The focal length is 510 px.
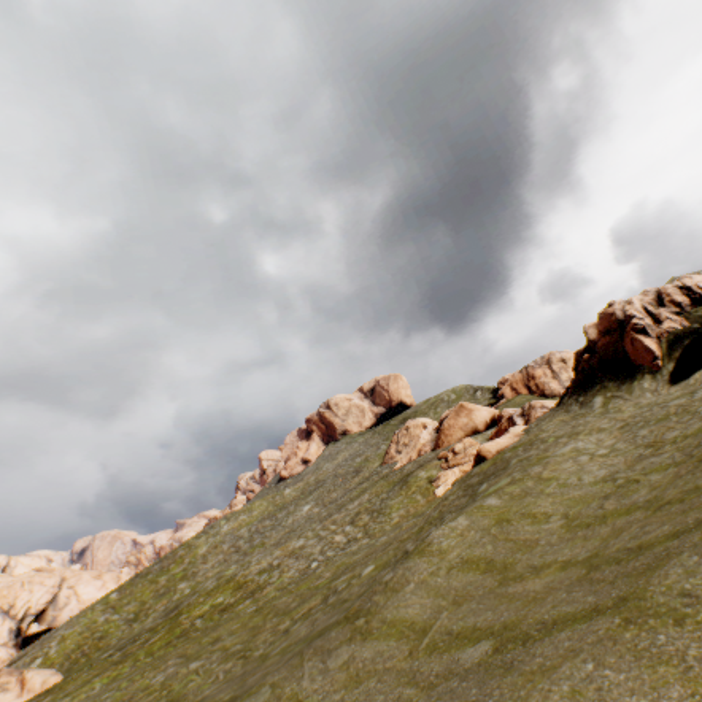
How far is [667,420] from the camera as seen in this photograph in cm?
2121

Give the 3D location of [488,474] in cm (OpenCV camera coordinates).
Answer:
(780, 691, 2815)

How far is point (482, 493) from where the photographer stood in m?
24.7

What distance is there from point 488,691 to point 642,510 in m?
8.27

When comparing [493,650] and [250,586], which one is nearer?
[493,650]

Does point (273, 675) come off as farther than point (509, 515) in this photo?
No

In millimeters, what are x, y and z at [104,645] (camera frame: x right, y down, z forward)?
(-27733, 33570, 61809)

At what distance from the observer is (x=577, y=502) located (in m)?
16.8

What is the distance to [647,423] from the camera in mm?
22233

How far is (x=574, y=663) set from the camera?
6447mm

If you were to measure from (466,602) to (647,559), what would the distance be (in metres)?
5.18

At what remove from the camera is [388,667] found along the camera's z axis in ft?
37.1

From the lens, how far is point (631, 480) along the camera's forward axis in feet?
54.7

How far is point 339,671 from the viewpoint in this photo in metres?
12.3

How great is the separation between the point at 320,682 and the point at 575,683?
793 cm

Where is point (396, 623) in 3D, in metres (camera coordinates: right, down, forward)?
(1.26, 7.16, 13.57)

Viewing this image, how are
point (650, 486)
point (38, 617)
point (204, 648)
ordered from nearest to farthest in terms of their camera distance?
point (650, 486) < point (204, 648) < point (38, 617)

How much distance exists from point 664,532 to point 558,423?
20139mm

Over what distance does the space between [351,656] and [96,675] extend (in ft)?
132

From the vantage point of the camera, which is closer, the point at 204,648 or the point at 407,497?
the point at 204,648

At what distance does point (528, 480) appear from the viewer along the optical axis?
20.9 m

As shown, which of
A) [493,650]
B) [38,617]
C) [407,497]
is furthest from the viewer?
[38,617]

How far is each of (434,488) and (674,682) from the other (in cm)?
4744
